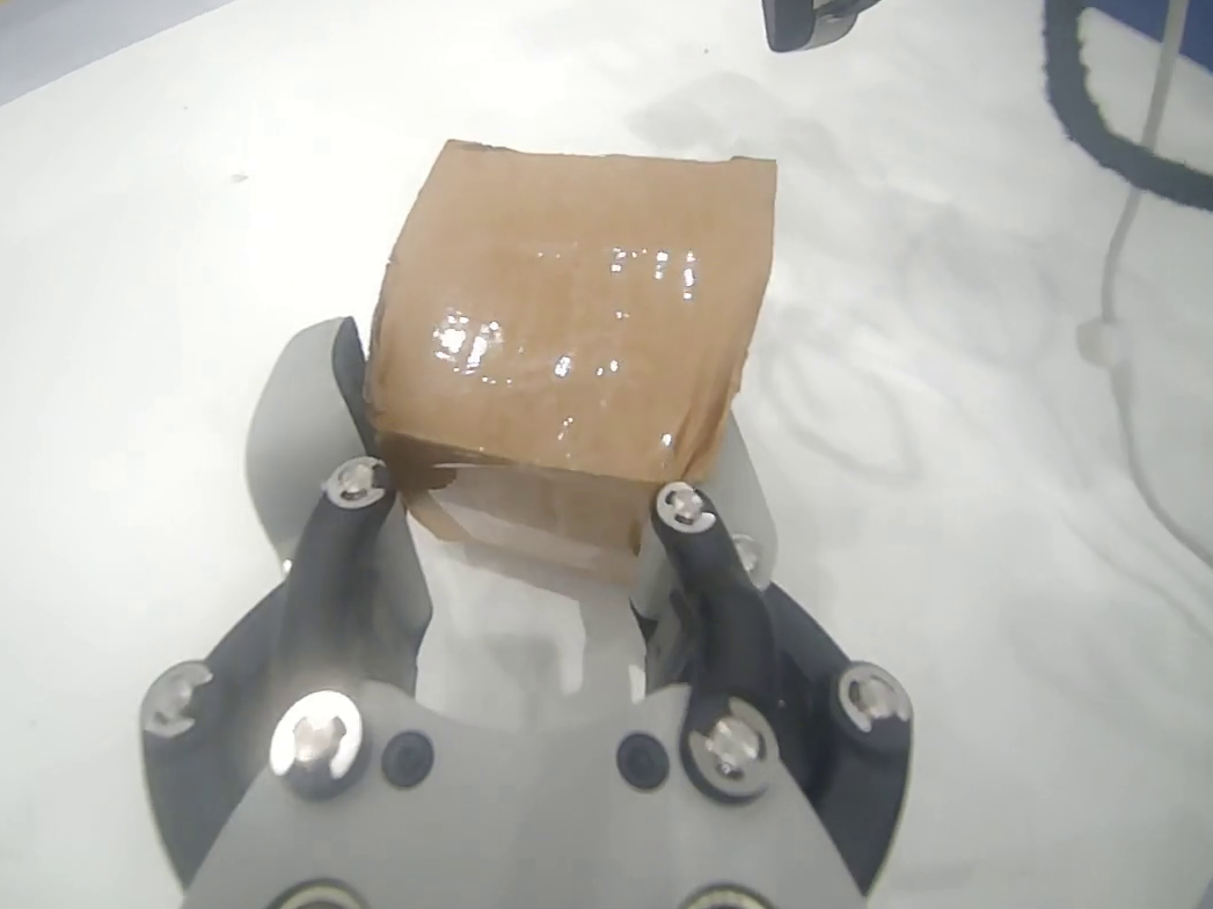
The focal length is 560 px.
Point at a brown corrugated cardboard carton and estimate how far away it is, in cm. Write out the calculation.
Position in the image: (540, 430)
Opposite edges: (381, 294), (738, 381)
Size in the image = sqrt((738 - 381)**2 + (381 - 294)**2) = 367 px
Real size ~ 7.6 cm
Depth = focal length * real size / size in the image = 560 * 7.6 / 367 = 11.6 cm
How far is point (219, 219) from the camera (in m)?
0.258
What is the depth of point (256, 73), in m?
0.318
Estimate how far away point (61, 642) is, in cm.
16.7
